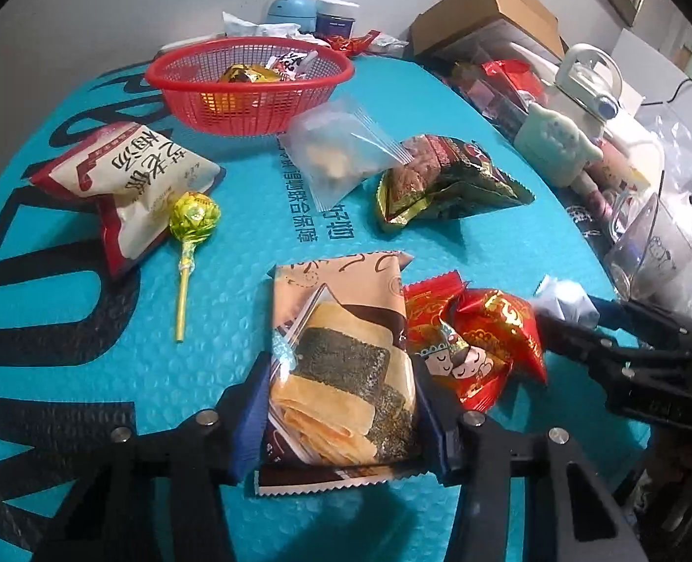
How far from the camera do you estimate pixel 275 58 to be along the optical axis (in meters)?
0.25

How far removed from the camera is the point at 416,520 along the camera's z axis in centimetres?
9.7

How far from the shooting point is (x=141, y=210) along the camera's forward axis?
0.12 meters

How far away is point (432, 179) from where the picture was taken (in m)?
0.16

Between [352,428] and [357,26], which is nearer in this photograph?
[352,428]

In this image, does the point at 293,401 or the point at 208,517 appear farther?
the point at 293,401

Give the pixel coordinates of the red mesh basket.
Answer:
(250, 97)

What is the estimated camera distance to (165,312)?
4.97 inches

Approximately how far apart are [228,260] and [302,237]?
0.04 m

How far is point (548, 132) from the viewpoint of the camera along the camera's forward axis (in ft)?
0.81

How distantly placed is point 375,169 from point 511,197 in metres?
0.09

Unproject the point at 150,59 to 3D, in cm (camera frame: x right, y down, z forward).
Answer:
(-34.4, -39.7, 34.1)

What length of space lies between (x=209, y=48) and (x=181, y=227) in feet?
0.78

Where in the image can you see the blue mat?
[221,383]

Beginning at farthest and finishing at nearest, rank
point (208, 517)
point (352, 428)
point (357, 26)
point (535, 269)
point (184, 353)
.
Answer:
point (357, 26) → point (535, 269) → point (184, 353) → point (352, 428) → point (208, 517)

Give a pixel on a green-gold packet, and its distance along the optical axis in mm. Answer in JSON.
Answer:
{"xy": [446, 180], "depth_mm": 165}

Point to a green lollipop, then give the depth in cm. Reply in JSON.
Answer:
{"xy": [190, 225], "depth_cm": 13.3}

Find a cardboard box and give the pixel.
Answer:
(485, 4)

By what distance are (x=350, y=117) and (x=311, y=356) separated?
16.1cm

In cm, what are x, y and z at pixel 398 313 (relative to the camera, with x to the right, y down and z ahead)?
(2.0, 1.2, 11.3)

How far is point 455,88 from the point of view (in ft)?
1.28

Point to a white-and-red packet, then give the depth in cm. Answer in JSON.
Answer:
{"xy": [126, 180], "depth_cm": 10.7}

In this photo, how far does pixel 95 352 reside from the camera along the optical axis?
10.5cm
